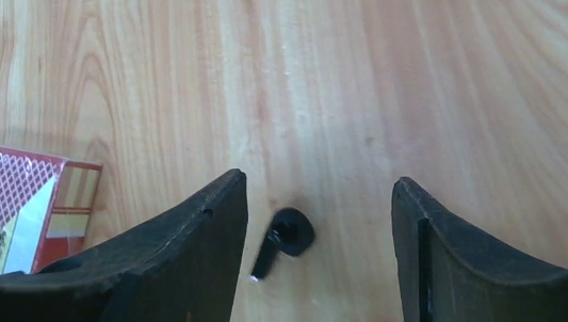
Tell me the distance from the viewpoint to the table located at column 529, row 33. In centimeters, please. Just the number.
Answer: 15.5
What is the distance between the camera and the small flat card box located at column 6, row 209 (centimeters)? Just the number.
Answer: 20.7
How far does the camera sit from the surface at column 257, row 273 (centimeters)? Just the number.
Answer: 18.0
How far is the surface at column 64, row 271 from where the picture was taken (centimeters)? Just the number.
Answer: 8.0
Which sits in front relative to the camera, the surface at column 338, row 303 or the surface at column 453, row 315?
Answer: surface at column 453, row 315
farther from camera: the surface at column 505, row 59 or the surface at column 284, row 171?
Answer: surface at column 284, row 171
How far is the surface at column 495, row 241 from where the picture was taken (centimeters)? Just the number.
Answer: 8.4
